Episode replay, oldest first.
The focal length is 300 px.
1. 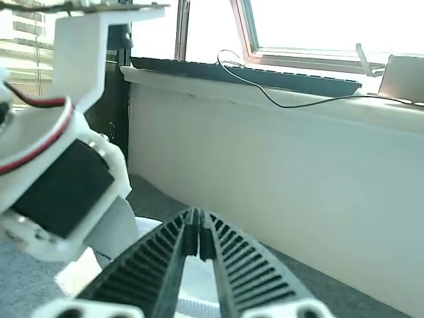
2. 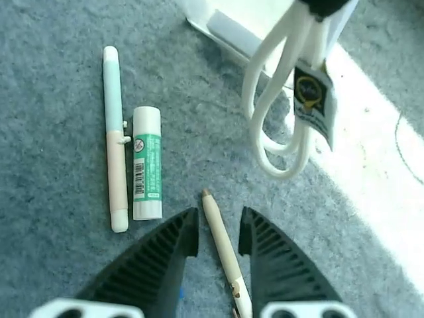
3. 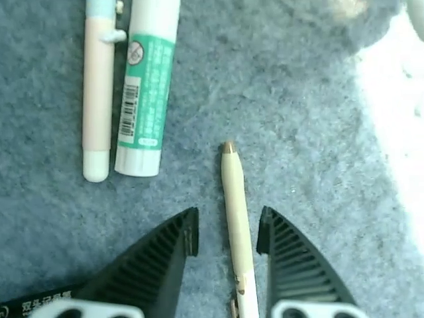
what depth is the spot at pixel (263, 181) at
The spot at pixel (263, 181) sits about 15.5 centimeters away.

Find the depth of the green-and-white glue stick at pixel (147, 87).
I'd estimate 12.4 centimeters.

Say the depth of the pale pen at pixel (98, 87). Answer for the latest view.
It's about 13.0 centimeters away.

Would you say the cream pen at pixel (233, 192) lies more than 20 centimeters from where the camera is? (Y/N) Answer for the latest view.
N.

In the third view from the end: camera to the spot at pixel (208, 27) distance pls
Close to 84.8 centimeters.

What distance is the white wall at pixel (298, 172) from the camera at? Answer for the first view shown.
Somewhere near 46.6 centimeters.

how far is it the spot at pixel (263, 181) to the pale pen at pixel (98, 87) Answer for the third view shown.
~9.0 centimeters

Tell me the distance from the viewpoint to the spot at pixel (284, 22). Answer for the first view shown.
Roughly 87.1 centimeters from the viewpoint.

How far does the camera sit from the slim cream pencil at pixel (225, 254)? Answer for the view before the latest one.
Maybe 21.2 centimeters.

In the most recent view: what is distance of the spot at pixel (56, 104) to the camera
Around 13.7 centimeters.

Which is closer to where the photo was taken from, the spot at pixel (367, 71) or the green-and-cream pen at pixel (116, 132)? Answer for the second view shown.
The green-and-cream pen at pixel (116, 132), it seems.

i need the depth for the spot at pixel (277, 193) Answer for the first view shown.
Roughly 49.7 centimeters.

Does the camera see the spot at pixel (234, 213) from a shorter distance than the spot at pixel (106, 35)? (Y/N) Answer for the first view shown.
N.

